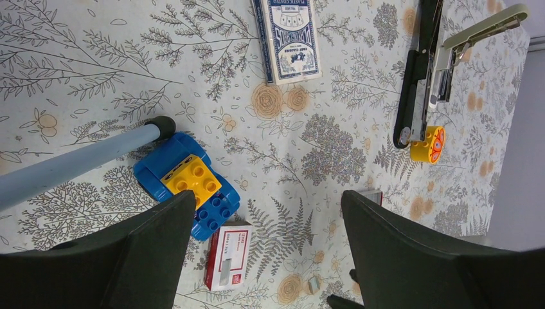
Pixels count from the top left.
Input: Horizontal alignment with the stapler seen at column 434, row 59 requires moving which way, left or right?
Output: From what I can see, right.
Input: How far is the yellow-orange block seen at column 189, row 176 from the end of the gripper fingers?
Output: It's 8.3 centimetres.
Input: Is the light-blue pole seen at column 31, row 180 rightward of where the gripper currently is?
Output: nope
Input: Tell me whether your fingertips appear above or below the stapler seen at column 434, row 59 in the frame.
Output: In the frame, the fingertips are below the stapler seen at column 434, row 59.
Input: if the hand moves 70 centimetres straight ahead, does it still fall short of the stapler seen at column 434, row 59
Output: nope
